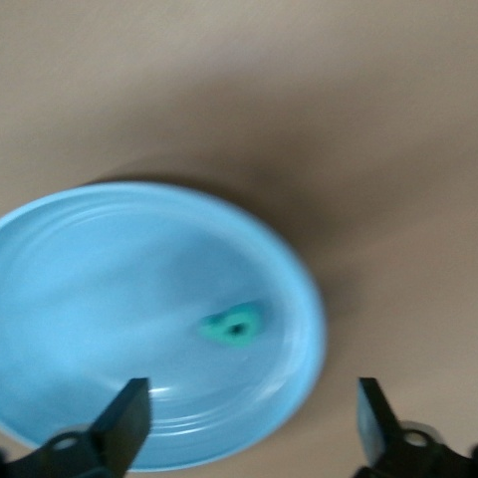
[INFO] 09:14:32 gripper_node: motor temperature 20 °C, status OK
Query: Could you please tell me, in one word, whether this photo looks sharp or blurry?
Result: Blurry
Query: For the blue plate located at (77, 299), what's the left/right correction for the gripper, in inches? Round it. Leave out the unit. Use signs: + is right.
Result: -4
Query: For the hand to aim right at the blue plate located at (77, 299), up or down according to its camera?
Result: up
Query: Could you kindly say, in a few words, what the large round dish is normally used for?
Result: Holding or serving food
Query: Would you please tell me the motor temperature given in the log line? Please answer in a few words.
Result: 20 °C
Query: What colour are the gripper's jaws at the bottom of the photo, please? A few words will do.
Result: Mostly black
